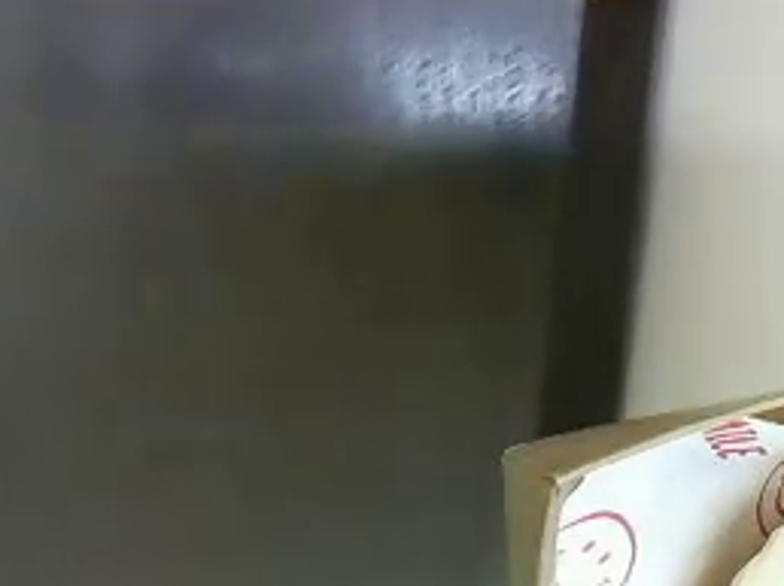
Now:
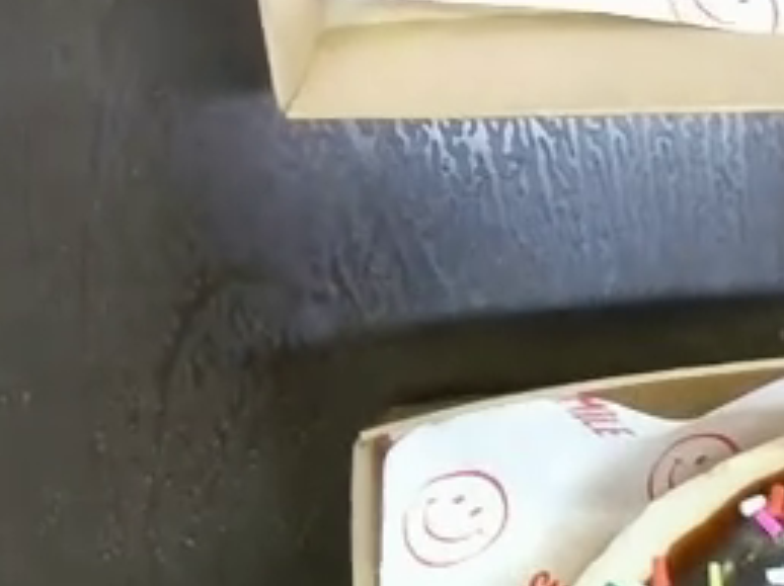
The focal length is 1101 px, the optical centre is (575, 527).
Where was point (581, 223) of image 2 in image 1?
[264, 60]
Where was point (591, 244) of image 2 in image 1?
[268, 74]
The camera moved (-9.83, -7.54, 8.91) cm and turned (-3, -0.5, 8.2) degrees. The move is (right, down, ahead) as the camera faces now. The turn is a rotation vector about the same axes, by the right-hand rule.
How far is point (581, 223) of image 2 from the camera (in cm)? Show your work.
Same point in image 1: (264, 60)
Lens distortion: too large to triangulate
Depth by eye ≈ 17.0 cm
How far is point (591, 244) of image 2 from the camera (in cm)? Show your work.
Same point in image 1: (268, 74)
Lens distortion: too large to triangulate
Depth by eye ≈ 17.2 cm
